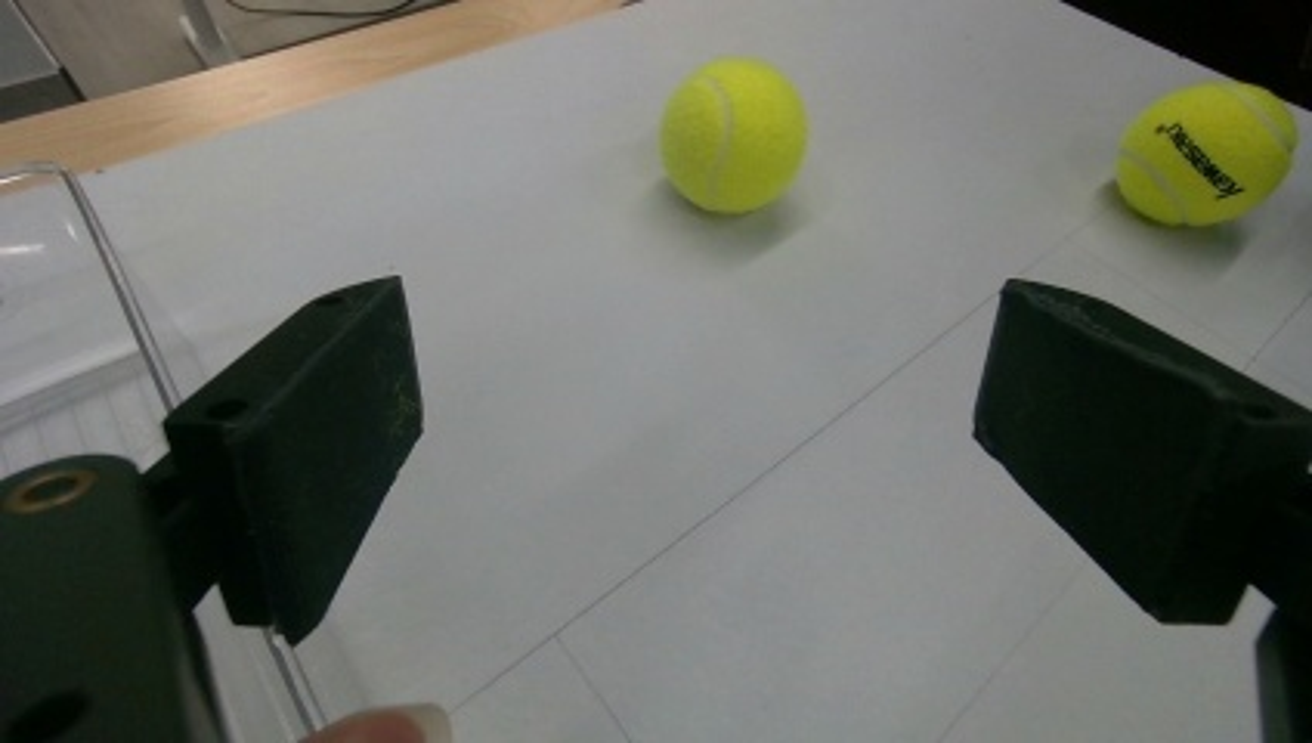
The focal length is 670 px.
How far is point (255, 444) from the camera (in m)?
0.064
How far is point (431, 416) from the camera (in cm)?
23.9
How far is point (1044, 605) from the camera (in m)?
0.217
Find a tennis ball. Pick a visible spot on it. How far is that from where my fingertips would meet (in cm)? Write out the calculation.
Where the fingertips would meet: pixel (684, 342), depth: about 10.8 cm
Tennis ball: pixel (734, 116), depth: about 27.2 cm
Forward = object depth - fingertip depth = 27.2 - 10.8 = 16.4 cm
Right of the fingertips: about 2.8 cm
Down from the fingertips: about -9.9 cm
Total distance = sqrt(forward^2 + right^2 + down^2) = sqrt(16.4^2 + 2.8^2 + (-9.9)^2) = 19.4 cm
